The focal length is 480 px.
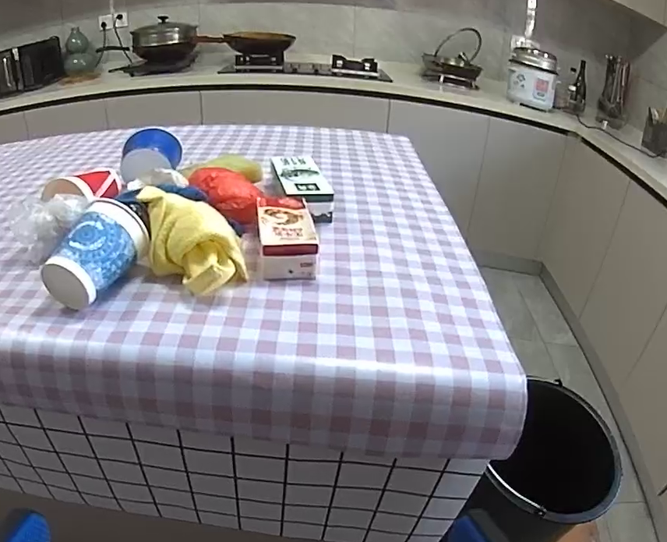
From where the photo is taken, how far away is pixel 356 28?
2.249 meters

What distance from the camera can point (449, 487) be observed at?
0.399 meters

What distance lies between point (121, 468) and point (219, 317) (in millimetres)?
190

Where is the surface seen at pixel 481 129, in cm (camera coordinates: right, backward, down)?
(65.7, -196.5, -63.3)

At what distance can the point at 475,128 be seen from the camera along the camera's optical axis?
195.9 cm

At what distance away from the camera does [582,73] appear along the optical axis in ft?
6.895

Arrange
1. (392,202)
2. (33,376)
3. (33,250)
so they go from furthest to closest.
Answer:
(392,202), (33,250), (33,376)

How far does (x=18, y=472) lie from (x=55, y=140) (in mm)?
703

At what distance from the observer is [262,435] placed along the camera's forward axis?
1.148 feet

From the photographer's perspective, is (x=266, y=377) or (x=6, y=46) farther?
(x=6, y=46)

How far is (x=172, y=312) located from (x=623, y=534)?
58.94 inches

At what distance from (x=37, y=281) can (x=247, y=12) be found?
7.386ft

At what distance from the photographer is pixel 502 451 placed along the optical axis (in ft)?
1.145

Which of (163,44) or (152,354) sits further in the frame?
(163,44)

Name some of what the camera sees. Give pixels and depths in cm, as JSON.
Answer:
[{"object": "blue bowl-like container", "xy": [150, 150], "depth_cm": 56.1}, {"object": "yellow cloth", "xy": [190, 240], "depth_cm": 40.0}, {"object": "blue patterned paper cup", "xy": [93, 255], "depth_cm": 36.3}, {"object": "red cup", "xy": [86, 186], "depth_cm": 48.2}, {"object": "red plastic bag", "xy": [227, 189], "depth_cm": 50.5}, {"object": "green box", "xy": [299, 175], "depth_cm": 56.3}]

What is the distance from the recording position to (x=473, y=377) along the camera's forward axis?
0.346 meters

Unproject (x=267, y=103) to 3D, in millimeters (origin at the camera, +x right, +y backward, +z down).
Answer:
(-247, -1924, -716)

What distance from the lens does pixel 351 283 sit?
1.436 feet
